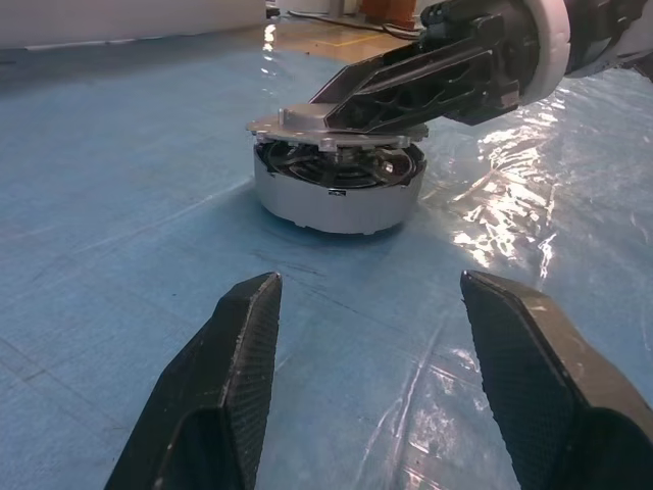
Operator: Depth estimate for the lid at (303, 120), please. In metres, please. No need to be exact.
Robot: I'd say 0.18 m.
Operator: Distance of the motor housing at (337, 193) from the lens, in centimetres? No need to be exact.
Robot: It's roughly 18 cm from the lens.
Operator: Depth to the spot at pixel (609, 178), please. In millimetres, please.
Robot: I'd estimate 318 mm.
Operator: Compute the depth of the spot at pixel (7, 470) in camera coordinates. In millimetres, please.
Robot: Depth: 103 mm.
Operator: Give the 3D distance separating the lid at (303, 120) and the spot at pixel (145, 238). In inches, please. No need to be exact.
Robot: Straight line: 4 in.
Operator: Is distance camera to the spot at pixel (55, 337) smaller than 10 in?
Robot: yes
